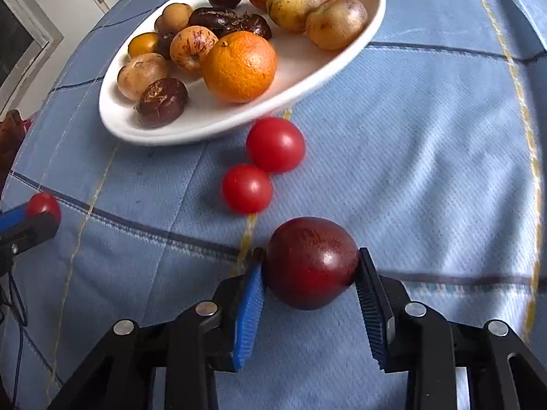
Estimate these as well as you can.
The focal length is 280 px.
Would the small red tomato at (276, 145) be too wide for fingers opened to 60 millimeters? Reply YES or NO.
Answer:
NO
vertically in the picture, does the small red tomato at (276, 145) go down or up to reach the plate at (306, 66)?
Answer:
up
